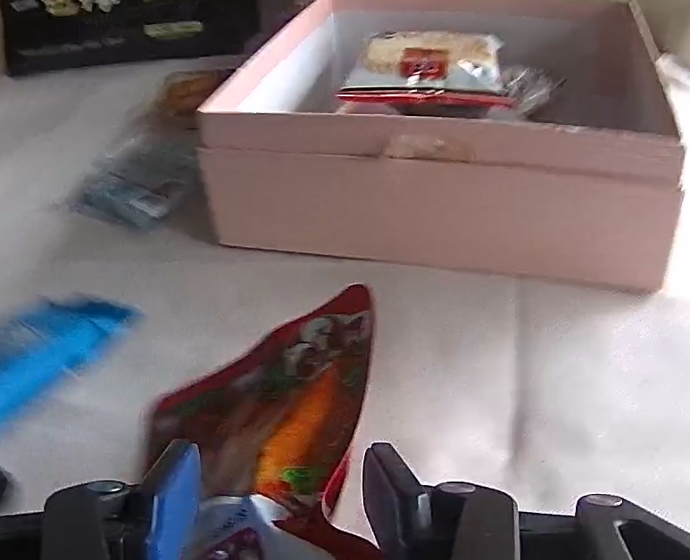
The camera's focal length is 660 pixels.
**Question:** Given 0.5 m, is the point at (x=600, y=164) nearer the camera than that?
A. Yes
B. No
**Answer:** A

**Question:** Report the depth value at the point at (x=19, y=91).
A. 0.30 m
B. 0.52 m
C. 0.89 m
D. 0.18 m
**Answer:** B

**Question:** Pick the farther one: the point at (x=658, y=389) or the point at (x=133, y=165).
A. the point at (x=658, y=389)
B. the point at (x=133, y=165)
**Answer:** B

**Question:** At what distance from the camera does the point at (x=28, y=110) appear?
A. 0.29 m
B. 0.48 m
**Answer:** B

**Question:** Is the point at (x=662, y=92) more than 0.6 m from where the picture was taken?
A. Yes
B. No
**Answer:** B

